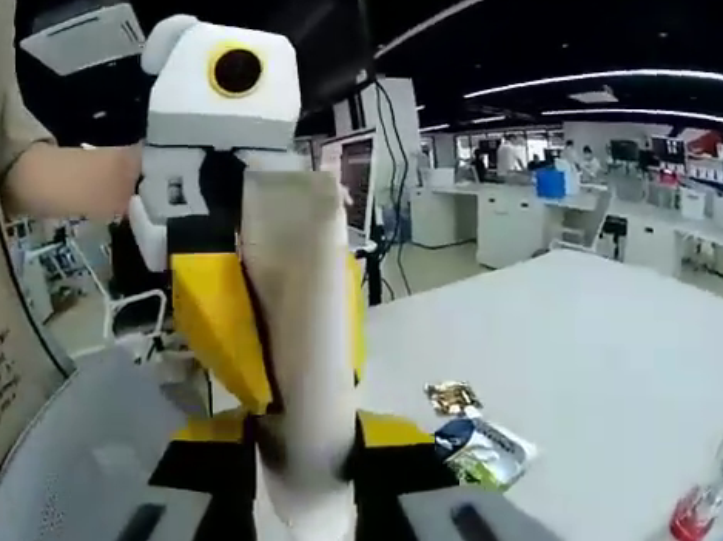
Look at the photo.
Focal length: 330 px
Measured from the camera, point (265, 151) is 6 inches away.
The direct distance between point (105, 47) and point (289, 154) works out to 115 inches.
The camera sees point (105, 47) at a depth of 59 inches.
